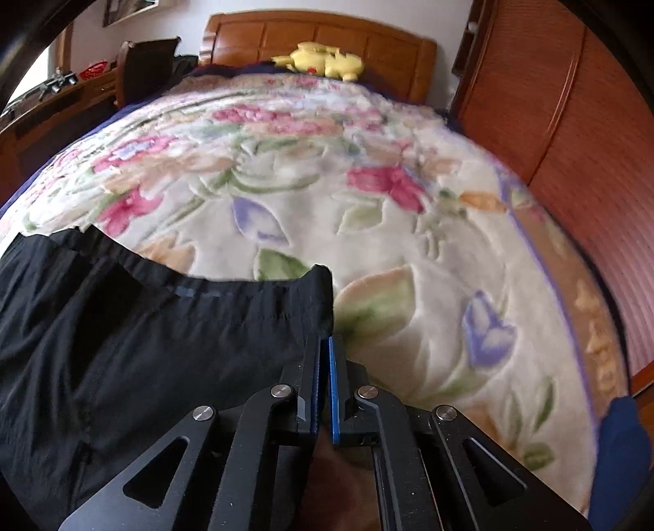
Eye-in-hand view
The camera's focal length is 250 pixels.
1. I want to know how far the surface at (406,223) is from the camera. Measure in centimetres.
Somewhere near 29.5 centimetres.
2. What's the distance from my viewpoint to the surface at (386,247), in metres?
0.258 metres, roughly.
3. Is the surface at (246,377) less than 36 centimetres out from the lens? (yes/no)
Yes.
